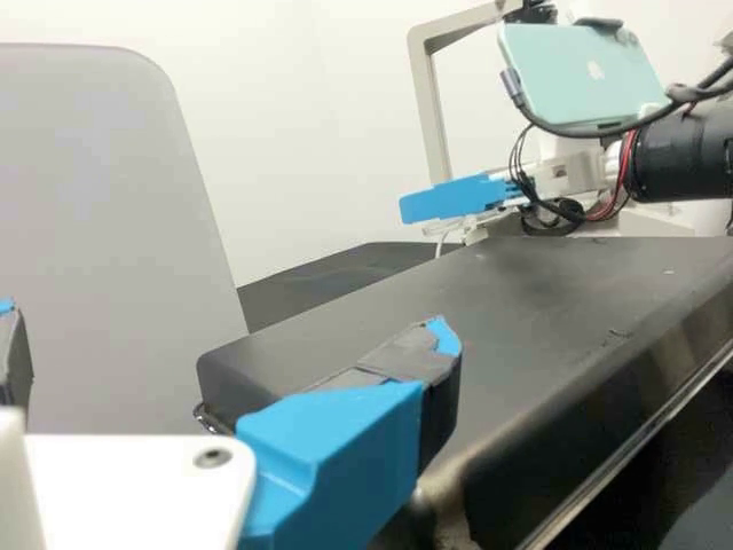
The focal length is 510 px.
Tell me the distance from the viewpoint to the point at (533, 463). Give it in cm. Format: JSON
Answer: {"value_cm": 20.9}
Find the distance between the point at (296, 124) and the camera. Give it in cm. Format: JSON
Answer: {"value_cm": 127.8}
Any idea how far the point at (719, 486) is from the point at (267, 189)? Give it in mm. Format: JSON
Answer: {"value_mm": 1067}
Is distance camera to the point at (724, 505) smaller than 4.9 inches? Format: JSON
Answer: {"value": false}
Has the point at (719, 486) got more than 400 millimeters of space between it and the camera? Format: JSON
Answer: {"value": false}
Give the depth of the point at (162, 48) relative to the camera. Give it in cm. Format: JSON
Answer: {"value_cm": 106.0}
